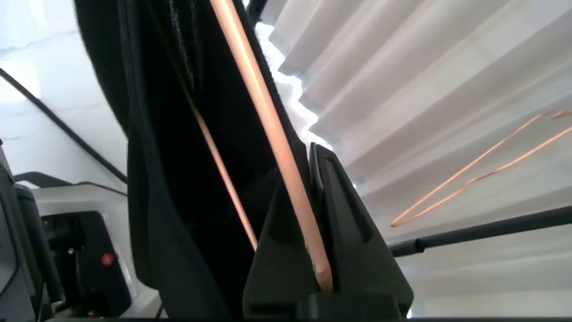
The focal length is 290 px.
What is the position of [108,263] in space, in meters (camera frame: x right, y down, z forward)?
(-0.438, 0.258, 0.717)

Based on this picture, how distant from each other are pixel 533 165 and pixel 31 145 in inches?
59.50

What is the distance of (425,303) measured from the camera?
117.8 cm

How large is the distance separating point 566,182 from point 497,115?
23.3 cm

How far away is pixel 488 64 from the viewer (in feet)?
2.63

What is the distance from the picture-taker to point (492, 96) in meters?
0.82

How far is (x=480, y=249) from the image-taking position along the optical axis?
3.114 feet

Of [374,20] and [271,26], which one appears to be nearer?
[374,20]

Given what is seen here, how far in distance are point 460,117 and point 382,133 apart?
0.31m

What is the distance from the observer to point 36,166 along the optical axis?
906 millimetres

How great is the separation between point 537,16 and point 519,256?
2.162 feet

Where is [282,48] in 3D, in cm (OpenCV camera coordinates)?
(-0.5, -59.7, 155.0)

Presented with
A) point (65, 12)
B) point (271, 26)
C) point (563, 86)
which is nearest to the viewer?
point (563, 86)

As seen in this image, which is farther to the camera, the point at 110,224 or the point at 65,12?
the point at 65,12

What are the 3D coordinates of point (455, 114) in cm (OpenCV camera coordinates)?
(55.1, -14.6, 92.4)

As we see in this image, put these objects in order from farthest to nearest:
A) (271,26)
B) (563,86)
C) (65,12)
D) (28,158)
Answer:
(271,26) → (65,12) → (28,158) → (563,86)

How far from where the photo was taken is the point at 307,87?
147.9cm

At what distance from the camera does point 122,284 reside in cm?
71.0

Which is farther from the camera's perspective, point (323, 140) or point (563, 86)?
point (323, 140)

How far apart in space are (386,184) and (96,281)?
102.7cm

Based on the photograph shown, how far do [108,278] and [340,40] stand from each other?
1203 mm

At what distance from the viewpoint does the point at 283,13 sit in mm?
1482

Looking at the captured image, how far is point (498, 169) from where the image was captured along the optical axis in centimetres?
84.0
